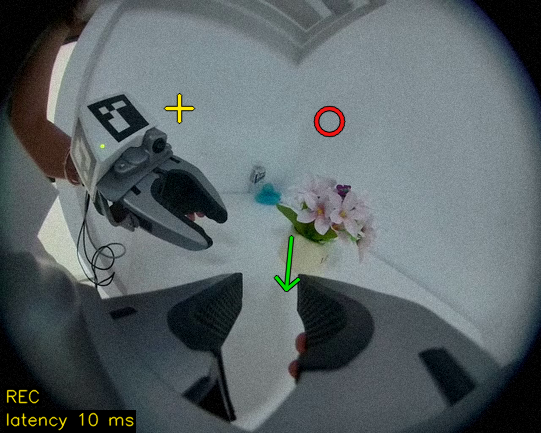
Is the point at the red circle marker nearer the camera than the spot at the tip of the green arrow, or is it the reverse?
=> That would be the spot at the tip of the green arrow.
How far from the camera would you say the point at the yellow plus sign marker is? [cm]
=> Close to 35.3 cm.
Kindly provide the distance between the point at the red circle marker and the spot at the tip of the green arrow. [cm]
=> Looks like 61.2 cm.
